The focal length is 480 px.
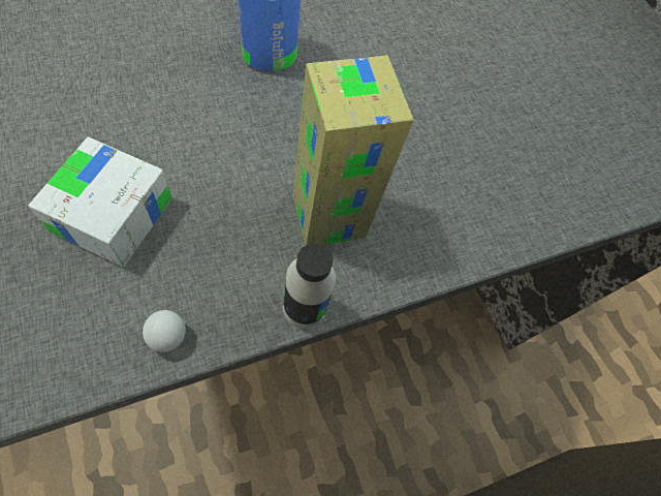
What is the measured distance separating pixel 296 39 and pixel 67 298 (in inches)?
16.66

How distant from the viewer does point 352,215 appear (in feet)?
1.61

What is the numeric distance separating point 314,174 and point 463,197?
0.24m

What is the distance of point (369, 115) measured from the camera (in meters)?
0.37

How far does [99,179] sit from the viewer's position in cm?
47.7

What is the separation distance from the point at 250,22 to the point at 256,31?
0.042 ft

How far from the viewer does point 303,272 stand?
0.39m

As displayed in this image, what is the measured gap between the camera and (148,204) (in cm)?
49.1

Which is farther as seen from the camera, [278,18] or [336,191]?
[278,18]

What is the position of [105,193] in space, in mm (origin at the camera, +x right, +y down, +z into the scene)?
(-227, -55, 471)

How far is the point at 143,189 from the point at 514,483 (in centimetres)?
112.8

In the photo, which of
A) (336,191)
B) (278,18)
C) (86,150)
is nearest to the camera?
(336,191)

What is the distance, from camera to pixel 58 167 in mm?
542

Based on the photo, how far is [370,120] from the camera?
369 mm

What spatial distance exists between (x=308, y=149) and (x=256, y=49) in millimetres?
252

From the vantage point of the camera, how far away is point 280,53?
618mm

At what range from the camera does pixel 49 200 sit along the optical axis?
1.507 ft

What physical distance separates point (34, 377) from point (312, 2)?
0.62m

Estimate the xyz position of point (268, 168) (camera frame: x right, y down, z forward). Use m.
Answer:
(-0.076, -0.096, 0.576)

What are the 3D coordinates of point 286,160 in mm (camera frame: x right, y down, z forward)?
(-54, -107, 585)

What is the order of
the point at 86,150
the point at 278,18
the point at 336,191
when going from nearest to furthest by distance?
the point at 336,191
the point at 86,150
the point at 278,18

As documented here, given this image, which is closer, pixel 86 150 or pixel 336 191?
pixel 336 191
